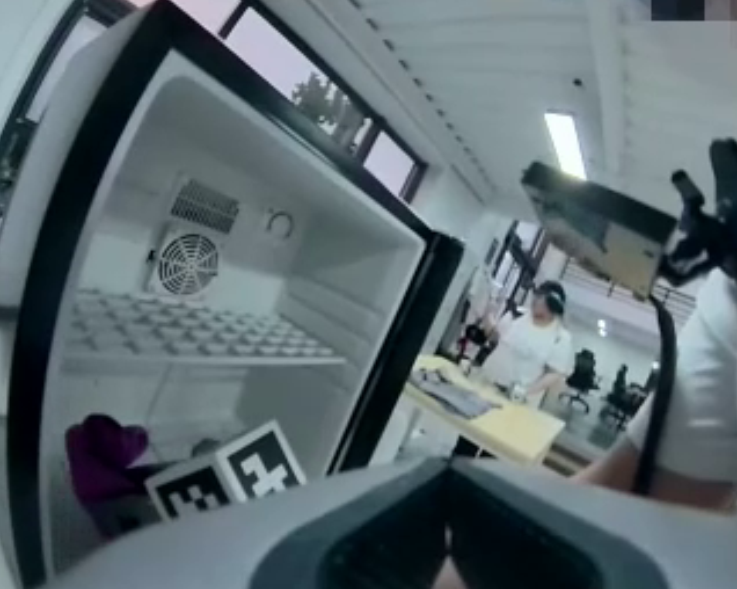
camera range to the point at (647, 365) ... 3.21 m
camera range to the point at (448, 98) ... 2.62 m
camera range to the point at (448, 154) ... 3.30 m
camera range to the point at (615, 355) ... 3.45 m
